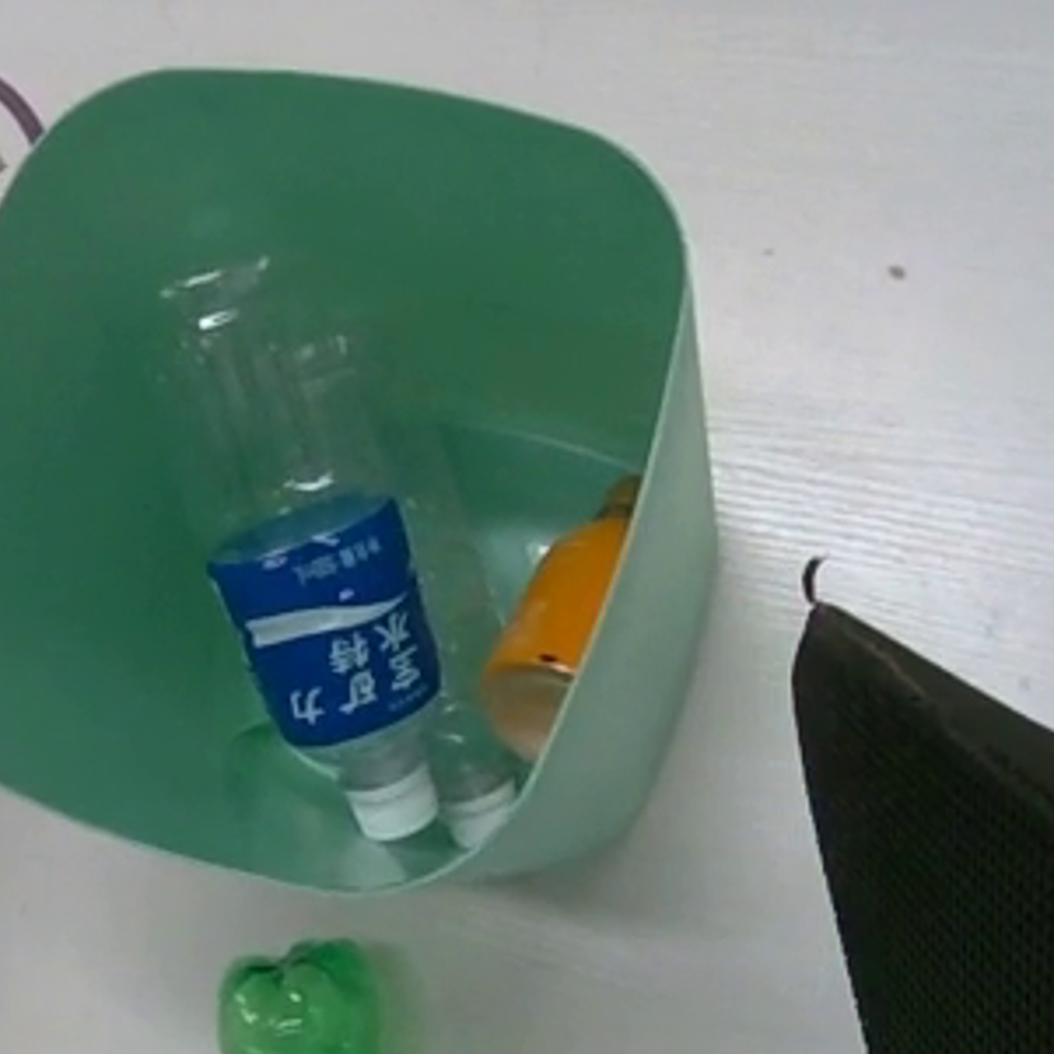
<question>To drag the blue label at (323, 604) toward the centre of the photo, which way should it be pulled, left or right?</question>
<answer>right</answer>
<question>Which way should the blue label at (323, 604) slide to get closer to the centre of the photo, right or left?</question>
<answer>right</answer>
